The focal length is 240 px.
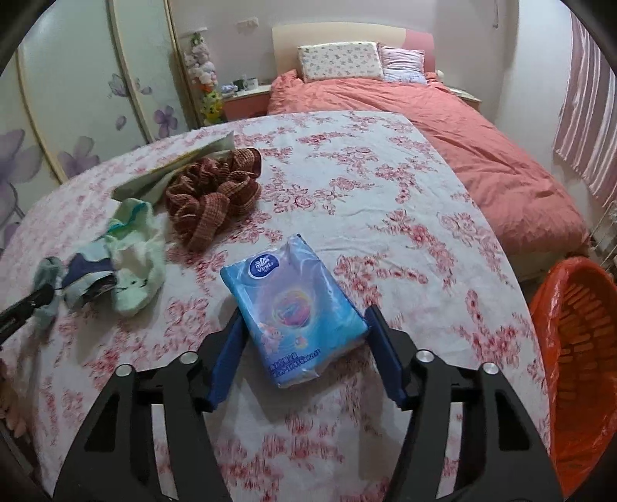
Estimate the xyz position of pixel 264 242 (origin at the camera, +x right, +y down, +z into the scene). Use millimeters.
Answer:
(-31, -6, 162)

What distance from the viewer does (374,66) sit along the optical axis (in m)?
1.425

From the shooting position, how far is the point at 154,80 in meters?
1.113

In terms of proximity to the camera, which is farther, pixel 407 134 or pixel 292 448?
pixel 407 134

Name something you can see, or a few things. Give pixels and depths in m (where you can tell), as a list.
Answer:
- salmon-covered bed (462, 146): 0.768 m
- pale green sock (135, 270): 0.147 m
- orange basket (574, 340)
- brown checked cloth (216, 197): 0.157 m

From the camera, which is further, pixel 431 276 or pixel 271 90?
pixel 271 90

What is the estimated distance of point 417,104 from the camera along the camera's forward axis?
1123 millimetres

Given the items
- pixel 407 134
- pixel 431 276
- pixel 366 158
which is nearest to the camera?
pixel 431 276

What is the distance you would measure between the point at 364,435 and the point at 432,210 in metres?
0.165

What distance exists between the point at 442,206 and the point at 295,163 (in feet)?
0.472

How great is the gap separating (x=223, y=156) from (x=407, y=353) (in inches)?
8.03

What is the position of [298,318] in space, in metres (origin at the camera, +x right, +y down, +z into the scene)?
(-0.005, 0.029, 0.101)

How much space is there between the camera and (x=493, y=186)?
1.863ft

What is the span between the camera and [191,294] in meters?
0.139

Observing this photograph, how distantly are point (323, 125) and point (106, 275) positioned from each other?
0.968ft

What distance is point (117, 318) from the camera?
0.128 metres

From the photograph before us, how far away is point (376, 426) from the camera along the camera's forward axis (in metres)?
0.086

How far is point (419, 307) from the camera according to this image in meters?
0.123
